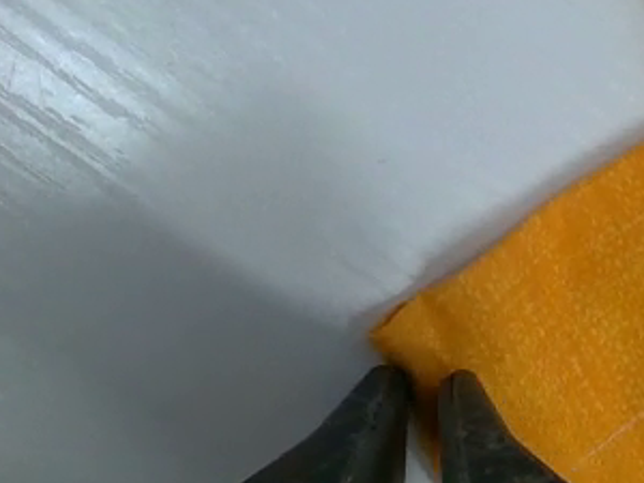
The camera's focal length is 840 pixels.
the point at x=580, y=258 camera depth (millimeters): 150
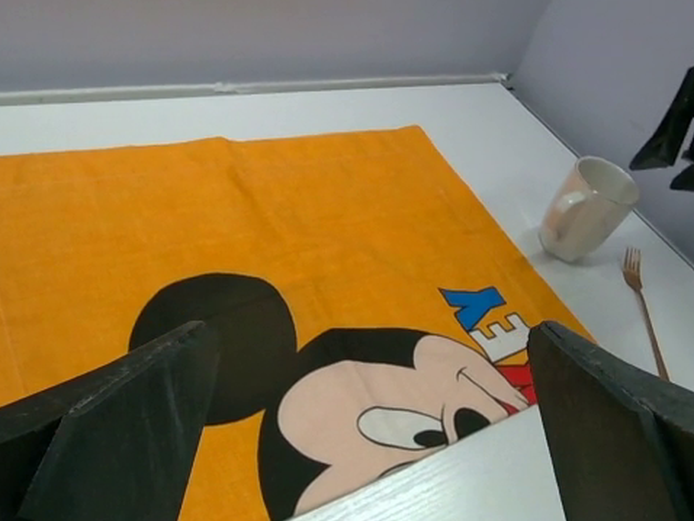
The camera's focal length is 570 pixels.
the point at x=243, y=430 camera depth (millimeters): 439
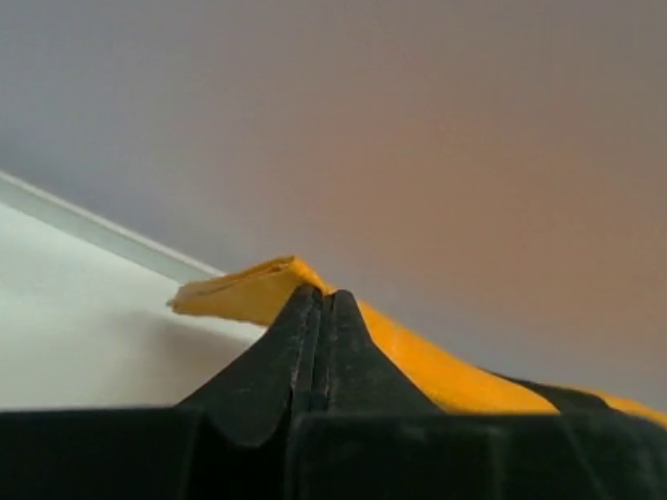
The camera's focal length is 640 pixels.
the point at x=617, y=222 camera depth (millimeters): 517
